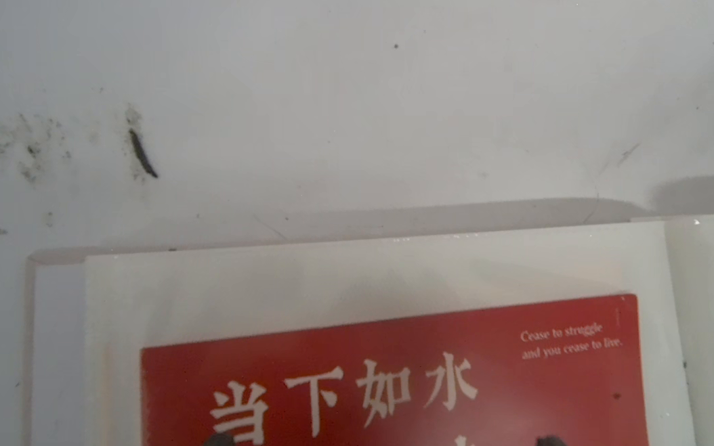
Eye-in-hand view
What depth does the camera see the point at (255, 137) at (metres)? Somewhere near 0.14 metres.
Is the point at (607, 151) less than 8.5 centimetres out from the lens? No
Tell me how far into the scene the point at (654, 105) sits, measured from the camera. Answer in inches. Around 6 inches.
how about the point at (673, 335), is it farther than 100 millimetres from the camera Yes
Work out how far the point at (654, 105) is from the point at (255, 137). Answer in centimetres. Close to 15 centimetres.
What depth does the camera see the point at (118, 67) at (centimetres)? 13 centimetres from the camera.
